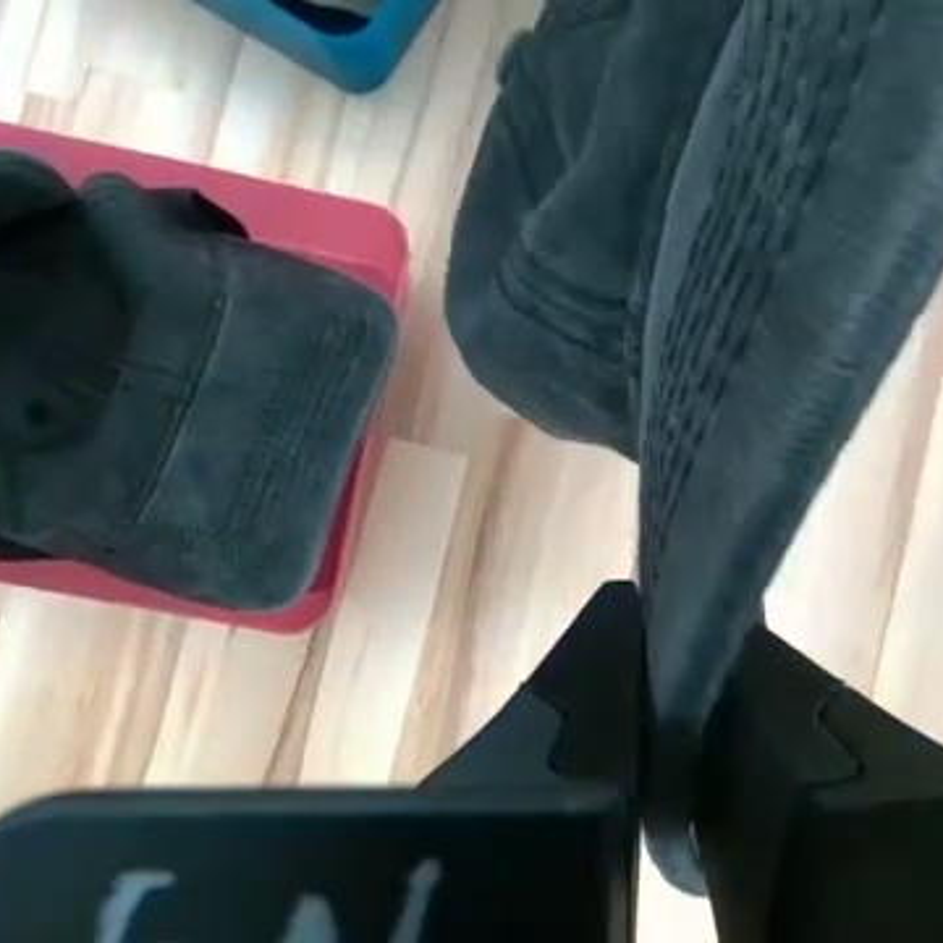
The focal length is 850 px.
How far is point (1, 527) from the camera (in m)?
0.330
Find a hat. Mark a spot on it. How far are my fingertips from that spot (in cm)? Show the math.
Where the fingertips would meet: at (662, 627), depth: about 11.0 cm
Hat: at (72, 378), depth: about 33.4 cm
Ahead = object depth - fingertip depth = 33.4 - 11.0 = 22.4 cm
Right of the fingertips: about -21.3 cm
Down from the fingertips: about -5.9 cm
Total distance = sqrt(ahead^2 + right^2 + down^2) = sqrt(22.4^2 + (-21.3)^2 + (-5.9)^2) = 31.5 cm
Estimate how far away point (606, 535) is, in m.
0.432
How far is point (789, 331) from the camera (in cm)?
7.7
